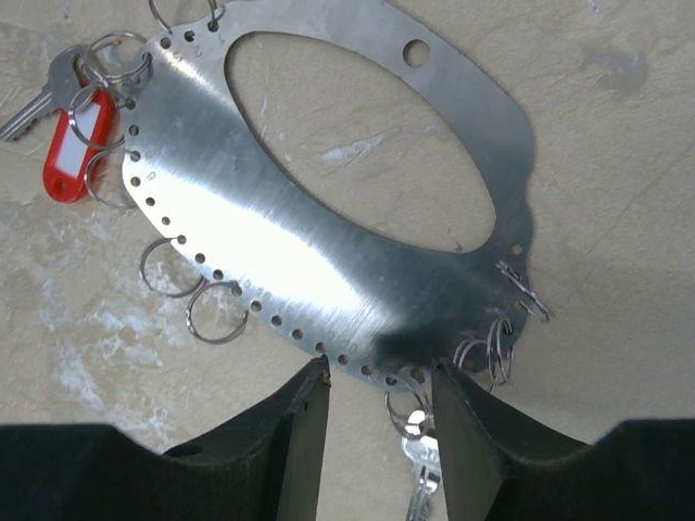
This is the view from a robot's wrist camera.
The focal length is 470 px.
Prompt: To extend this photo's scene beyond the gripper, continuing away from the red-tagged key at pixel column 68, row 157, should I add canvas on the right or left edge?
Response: right

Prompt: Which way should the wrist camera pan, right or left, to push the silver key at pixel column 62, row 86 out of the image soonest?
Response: right

